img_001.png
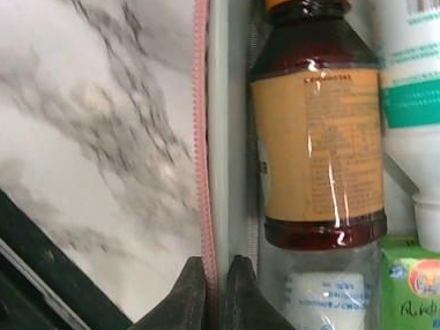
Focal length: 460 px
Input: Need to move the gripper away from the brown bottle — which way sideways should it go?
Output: Left.
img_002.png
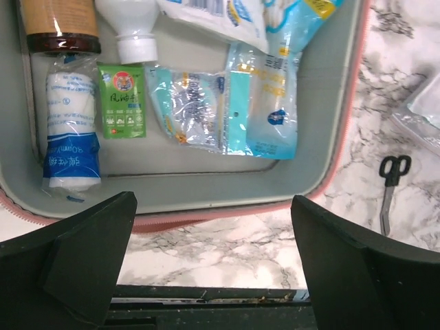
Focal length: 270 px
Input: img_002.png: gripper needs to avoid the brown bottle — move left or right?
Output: Right.
